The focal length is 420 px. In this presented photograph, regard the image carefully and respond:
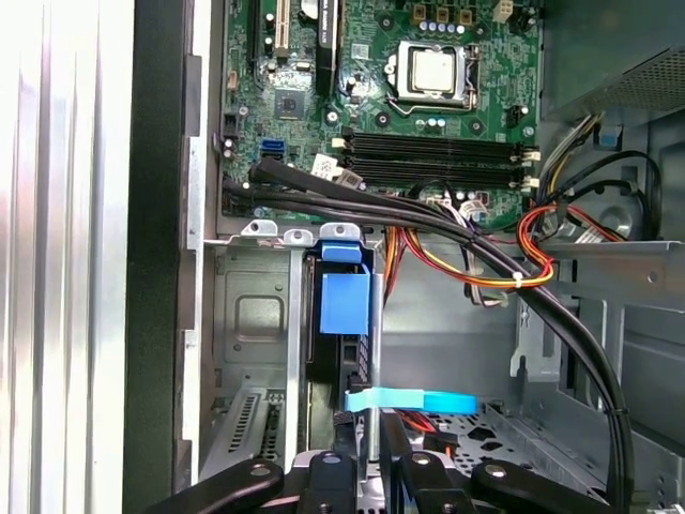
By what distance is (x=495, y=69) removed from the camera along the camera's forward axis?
1.091 ft

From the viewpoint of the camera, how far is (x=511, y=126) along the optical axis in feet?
1.091

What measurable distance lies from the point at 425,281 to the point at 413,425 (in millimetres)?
153

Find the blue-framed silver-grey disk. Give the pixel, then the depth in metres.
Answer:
[345, 320], 0.182 metres

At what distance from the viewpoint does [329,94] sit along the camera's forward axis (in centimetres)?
29.2

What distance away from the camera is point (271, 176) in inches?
10.21

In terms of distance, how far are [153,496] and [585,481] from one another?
0.724 feet

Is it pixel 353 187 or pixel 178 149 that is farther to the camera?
pixel 353 187

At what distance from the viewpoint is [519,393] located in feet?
1.168

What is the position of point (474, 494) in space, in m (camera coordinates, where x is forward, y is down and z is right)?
(0.104, 0.058, 0.033)

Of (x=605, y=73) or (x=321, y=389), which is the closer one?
(x=321, y=389)

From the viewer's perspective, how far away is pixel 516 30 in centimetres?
33.4

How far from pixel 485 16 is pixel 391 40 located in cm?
7.9

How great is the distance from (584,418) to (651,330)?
0.073 meters

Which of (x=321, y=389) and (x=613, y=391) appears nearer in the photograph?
(x=321, y=389)

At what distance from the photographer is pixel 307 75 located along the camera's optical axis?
0.317 m

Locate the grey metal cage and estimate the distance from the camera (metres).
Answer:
[252,320], 0.331 metres

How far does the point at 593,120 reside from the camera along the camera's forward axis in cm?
32.6

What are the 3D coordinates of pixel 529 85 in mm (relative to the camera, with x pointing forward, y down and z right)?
(337, -142, 149)
